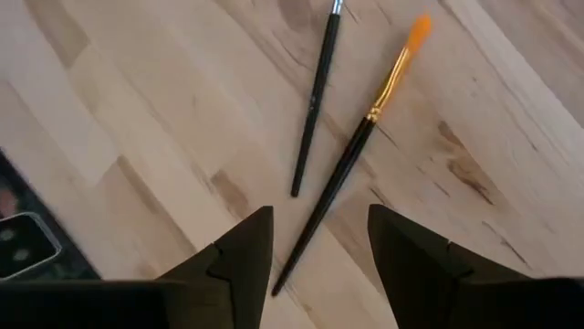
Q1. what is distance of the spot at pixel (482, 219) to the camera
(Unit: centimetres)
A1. about 16 centimetres

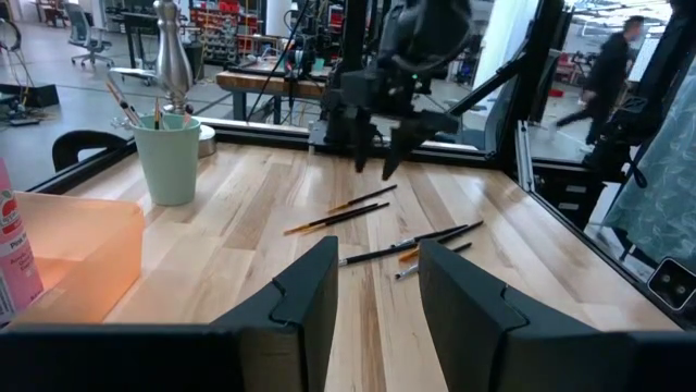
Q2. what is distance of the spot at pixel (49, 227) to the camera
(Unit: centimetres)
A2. about 34 centimetres

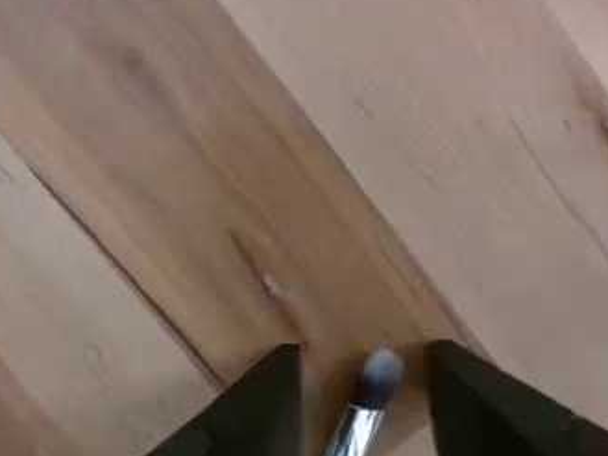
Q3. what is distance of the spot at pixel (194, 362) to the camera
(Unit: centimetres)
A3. about 10 centimetres

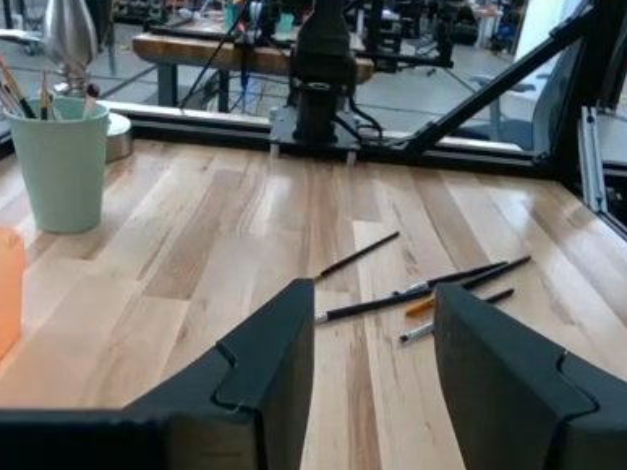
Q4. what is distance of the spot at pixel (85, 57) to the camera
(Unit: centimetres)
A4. about 62 centimetres

